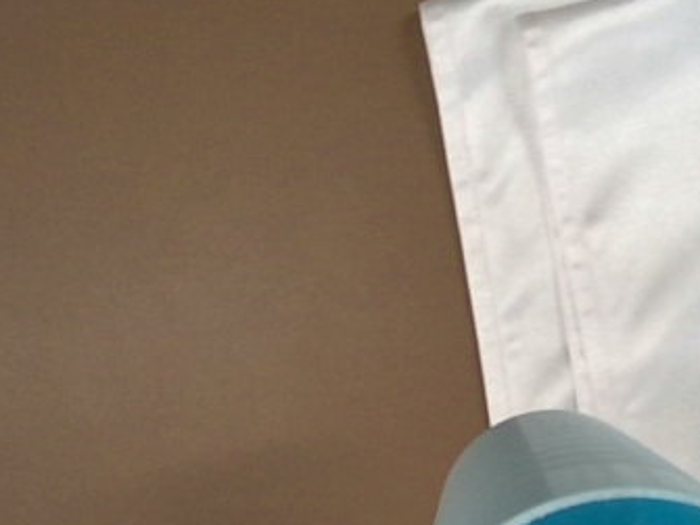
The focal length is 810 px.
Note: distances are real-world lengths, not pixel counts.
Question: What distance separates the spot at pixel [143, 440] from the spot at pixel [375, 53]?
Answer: Around 216 millimetres.

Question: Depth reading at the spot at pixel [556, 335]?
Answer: Its depth is about 374 millimetres.

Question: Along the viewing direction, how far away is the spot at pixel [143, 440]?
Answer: Close to 405 millimetres.

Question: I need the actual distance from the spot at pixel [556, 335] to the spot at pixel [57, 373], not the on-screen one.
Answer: Approximately 242 millimetres.

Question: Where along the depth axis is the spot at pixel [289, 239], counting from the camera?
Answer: It's roughly 398 millimetres from the lens.

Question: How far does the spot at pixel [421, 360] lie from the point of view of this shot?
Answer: 385 millimetres.

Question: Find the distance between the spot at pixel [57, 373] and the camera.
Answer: It's about 413 millimetres away.

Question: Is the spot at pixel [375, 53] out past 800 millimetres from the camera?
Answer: no

